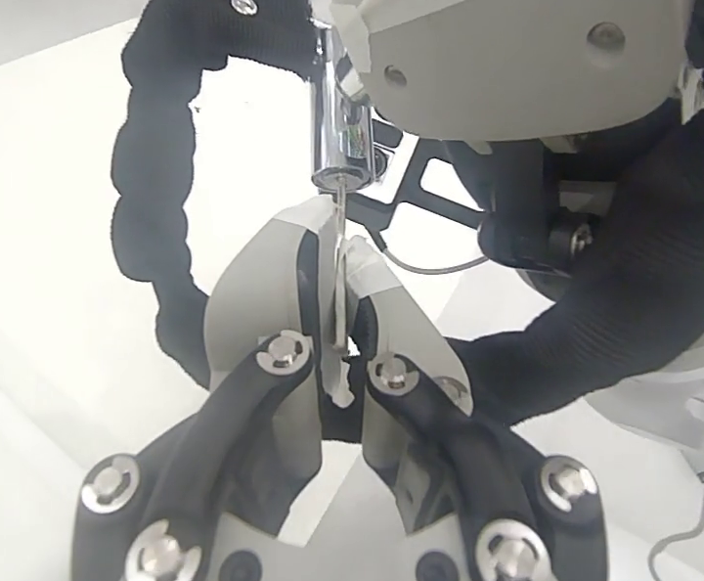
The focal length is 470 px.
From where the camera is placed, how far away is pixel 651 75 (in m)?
0.06

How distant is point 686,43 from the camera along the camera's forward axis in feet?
0.21

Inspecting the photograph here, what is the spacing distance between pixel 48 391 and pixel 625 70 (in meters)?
0.43

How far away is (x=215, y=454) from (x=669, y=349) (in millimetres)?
82

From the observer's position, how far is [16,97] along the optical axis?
0.50 m

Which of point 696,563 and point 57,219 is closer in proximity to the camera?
point 57,219

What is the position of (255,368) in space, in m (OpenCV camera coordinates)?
(-0.018, 0.014, 0.088)

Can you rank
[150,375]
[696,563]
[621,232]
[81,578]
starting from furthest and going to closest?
[696,563]
[150,375]
[621,232]
[81,578]

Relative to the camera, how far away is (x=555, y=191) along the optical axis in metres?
0.09

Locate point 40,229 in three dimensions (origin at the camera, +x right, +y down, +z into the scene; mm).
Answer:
(-300, -58, 434)

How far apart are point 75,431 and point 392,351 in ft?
1.17

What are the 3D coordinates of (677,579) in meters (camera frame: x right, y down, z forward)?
(0.482, 0.430, 0.701)

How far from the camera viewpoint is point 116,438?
1.209ft

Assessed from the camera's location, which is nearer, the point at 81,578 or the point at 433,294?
the point at 81,578

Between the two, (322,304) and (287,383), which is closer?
(287,383)

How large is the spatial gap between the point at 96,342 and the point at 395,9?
40.7cm

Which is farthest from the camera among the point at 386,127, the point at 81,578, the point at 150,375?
the point at 150,375

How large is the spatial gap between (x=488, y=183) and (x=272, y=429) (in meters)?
0.07

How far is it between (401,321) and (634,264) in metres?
0.05

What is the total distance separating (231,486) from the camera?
7.4cm

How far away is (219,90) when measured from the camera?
0.61 m

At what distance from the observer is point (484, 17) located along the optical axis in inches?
2.65

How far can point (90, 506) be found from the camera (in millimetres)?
70
